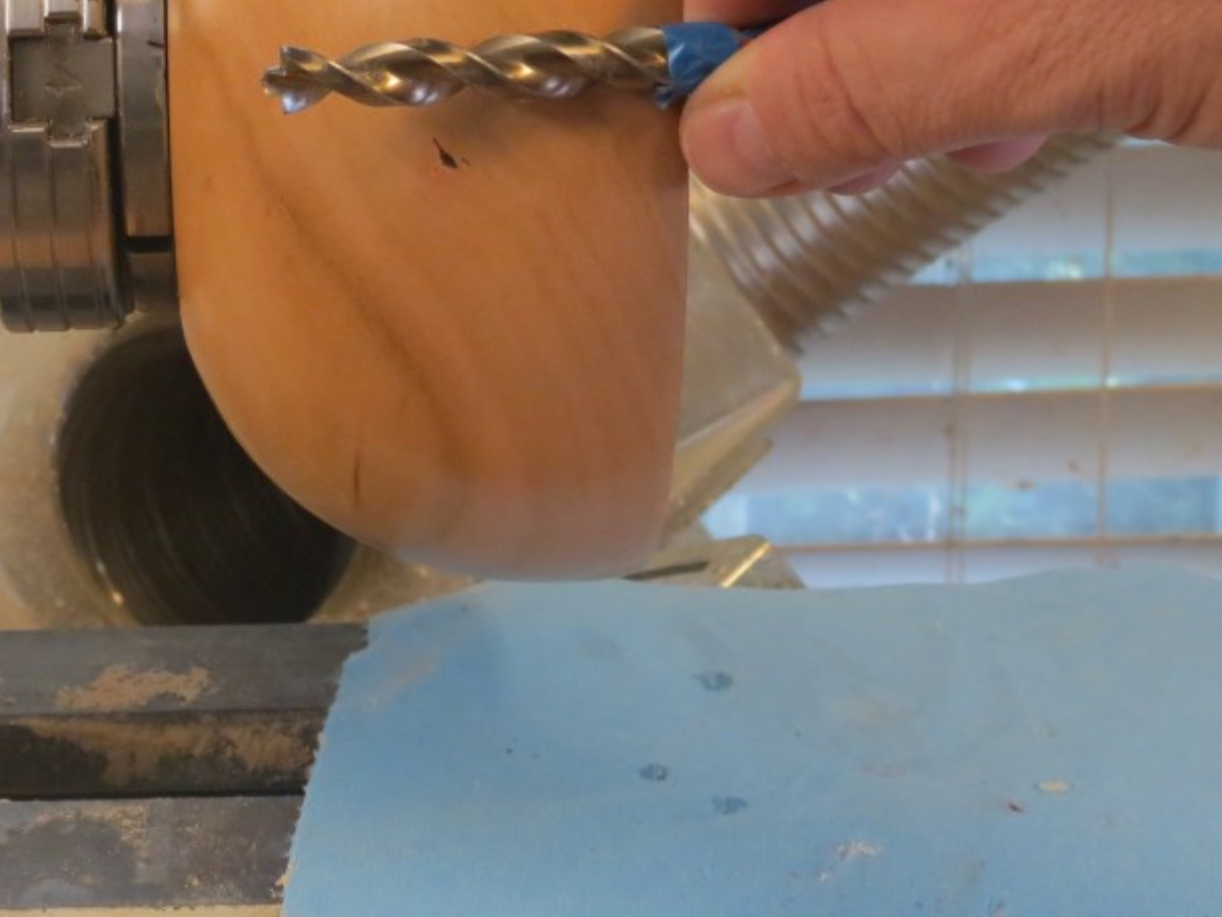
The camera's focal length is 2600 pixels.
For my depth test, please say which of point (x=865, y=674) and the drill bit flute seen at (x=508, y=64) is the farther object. point (x=865, y=674)
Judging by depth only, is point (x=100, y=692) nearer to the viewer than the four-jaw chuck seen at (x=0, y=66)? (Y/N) N
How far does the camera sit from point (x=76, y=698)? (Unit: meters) 0.57
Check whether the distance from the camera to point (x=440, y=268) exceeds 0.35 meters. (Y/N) Y
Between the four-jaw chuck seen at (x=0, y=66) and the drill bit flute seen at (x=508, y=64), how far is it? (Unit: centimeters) 11
